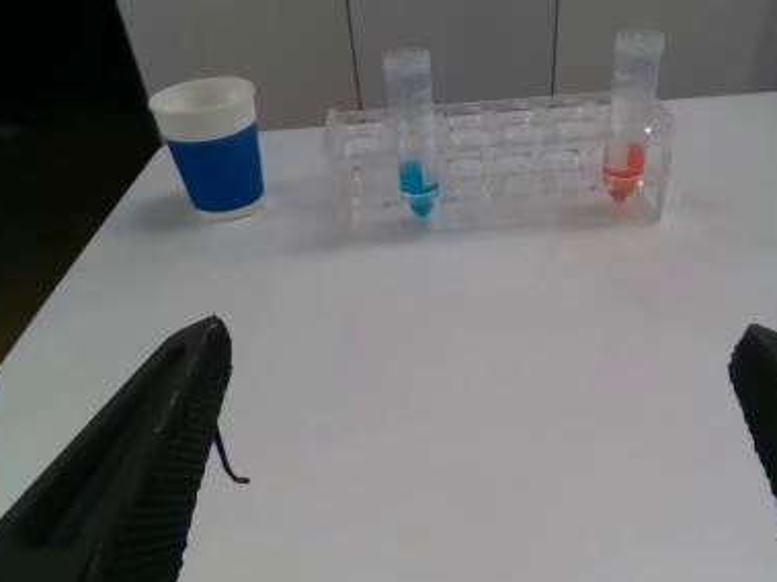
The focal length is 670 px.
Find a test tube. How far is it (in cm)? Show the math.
Pixel: (411, 60)
Endpoints: (405, 49), (420, 216)
Span in pixels = √((420 − 405)² + (216 − 49)²) = 168 px
Actual span ≈ 11.1 cm
Distance from the camera = focal length × actual span ÷ span in pixels = 670 × 11.1 ÷ 168 = 44.3 cm
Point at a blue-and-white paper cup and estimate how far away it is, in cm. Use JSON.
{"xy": [206, 111], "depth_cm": 46.7}
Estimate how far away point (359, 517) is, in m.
0.302
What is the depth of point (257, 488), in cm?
31.9
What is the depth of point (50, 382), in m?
0.391
